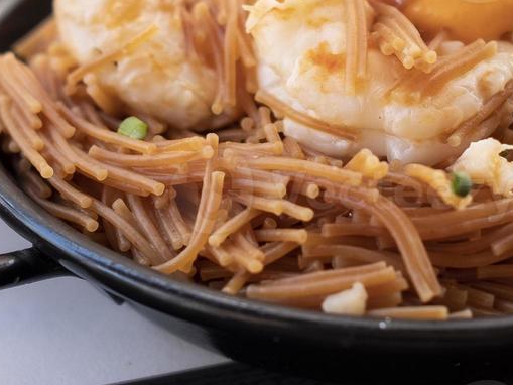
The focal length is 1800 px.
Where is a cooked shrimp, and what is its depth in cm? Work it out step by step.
Pixel: (378, 83)
Opposite edges: (256, 51), (502, 115)
Apparent size = √((502 - 256)² + (115 - 51)²) = 254 px
Real size ≈ 4.4 cm
Depth = focal length · real size / apparent size = 1800 · 4.4 / 254 = 31.2 cm
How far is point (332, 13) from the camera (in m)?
0.317
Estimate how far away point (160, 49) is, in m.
0.327
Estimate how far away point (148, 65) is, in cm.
32.7
